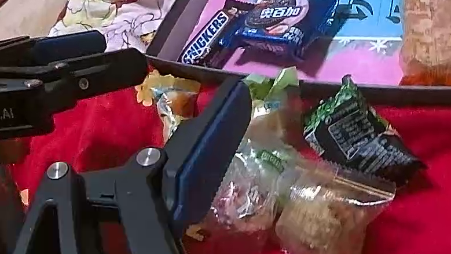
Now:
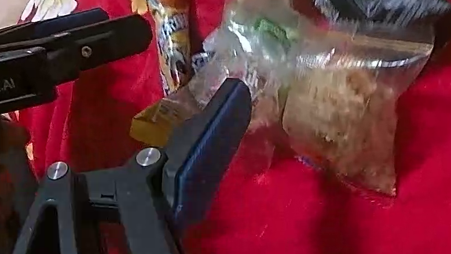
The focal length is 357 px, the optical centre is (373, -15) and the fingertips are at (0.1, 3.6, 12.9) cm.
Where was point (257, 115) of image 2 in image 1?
[256, 222]
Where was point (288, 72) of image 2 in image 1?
[283, 192]
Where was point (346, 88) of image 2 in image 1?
[327, 214]
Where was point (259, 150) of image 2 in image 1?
[253, 243]
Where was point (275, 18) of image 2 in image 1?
[273, 149]
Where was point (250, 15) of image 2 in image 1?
[254, 147]
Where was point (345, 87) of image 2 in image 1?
[327, 213]
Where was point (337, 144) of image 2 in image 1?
[319, 250]
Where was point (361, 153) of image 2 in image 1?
out of view
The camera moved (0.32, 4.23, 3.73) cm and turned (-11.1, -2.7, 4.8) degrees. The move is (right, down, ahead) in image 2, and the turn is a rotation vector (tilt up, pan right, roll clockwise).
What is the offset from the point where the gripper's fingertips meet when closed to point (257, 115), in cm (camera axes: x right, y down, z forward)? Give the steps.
Same point in image 1: (256, 222)
Lens distortion: too large to triangulate
Estimated depth ~ 13.1 cm
Right of the camera ~ -4.6 cm
Down from the camera ~ 5.2 cm
Offset = (right, down, depth) - fingertips = (-4.6, 5.2, 13.1) - (0.1, 3.6, 12.9) = (-4.7, 1.6, 0.2) cm
Between the fingers? maybe
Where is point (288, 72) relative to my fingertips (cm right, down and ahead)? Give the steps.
Same point in image 1: (283, 192)
Lens distortion: too large to triangulate
Estimated depth ~ 13.1 cm
Right of the camera = (x - centre x) * depth / focal length = (288 - 373) * 13.1 / 357 = -3.1 cm
Down from the camera = (y - centre y) * depth / focal length = (72 - (-15)) * 13.1 / 357 = 3.2 cm
Offset = (right, down, depth) - fingertips = (-3.1, 3.2, 13.1) - (0.1, 3.6, 12.9) = (-3.2, -0.4, 0.2) cm
Between the fingers? maybe
